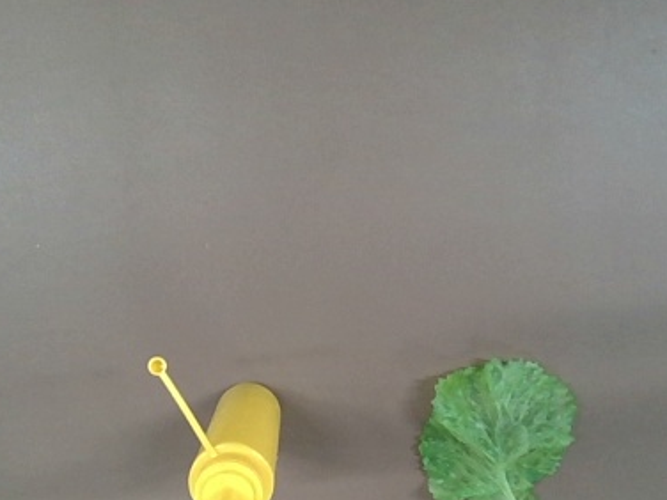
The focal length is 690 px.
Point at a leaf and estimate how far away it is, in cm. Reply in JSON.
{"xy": [499, 428], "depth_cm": 49.5}
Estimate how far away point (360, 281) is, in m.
0.497
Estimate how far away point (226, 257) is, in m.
0.494
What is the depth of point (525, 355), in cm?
50.7
